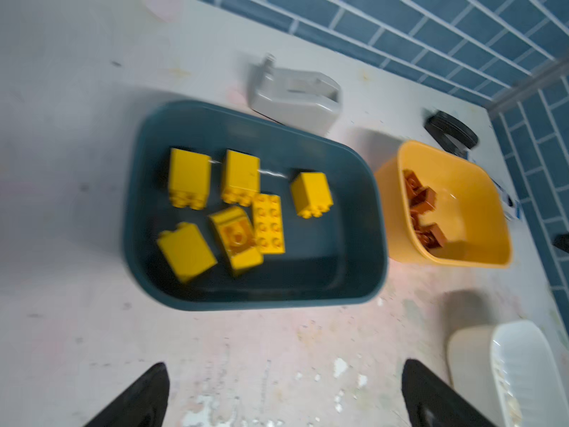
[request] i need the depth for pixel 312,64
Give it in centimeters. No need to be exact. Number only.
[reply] 40
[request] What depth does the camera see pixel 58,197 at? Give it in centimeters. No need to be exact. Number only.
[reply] 20
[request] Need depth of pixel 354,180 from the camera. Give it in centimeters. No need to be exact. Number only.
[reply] 30
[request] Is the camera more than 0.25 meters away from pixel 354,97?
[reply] yes
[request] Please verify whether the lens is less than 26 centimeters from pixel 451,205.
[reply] no
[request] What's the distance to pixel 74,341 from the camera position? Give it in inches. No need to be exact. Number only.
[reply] 7
